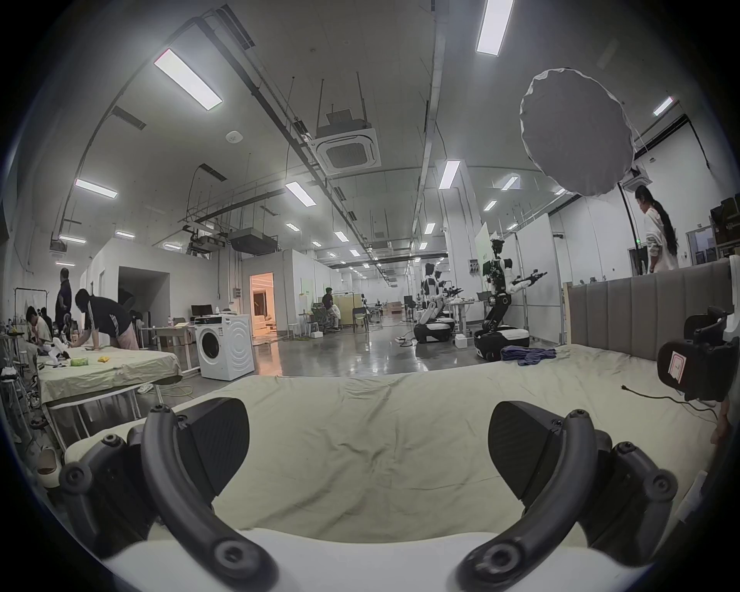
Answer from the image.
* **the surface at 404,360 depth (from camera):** 3.17 metres
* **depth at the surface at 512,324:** 3.65 metres
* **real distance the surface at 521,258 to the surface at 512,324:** 1.33 metres
